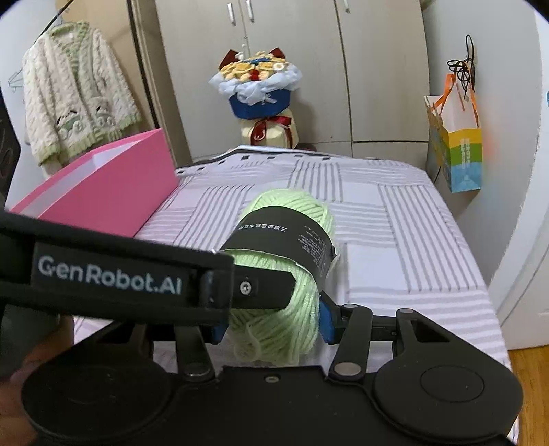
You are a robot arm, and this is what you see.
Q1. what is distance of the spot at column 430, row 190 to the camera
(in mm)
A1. 314 millimetres

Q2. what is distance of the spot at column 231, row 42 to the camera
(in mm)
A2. 762 millimetres

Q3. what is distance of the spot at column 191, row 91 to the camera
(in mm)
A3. 900 millimetres

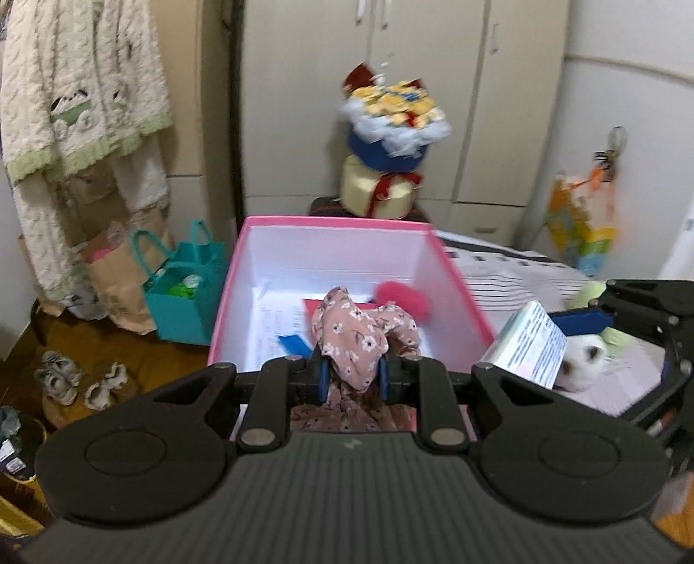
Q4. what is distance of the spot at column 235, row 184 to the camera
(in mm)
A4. 1048 millimetres

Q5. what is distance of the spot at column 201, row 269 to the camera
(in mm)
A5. 849 millimetres

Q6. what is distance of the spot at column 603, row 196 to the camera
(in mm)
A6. 696 millimetres

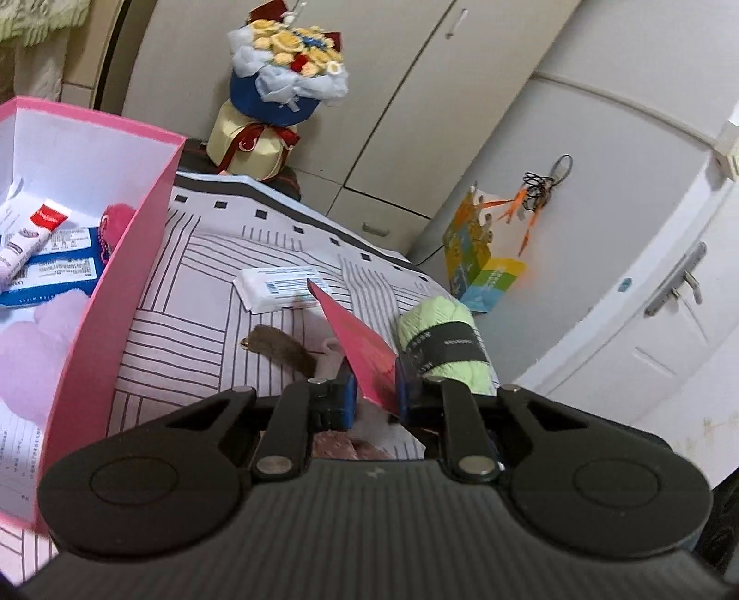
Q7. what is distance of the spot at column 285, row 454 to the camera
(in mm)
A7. 62 millimetres

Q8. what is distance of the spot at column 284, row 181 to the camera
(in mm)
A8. 800 millimetres

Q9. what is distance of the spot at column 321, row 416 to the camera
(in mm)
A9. 95 millimetres

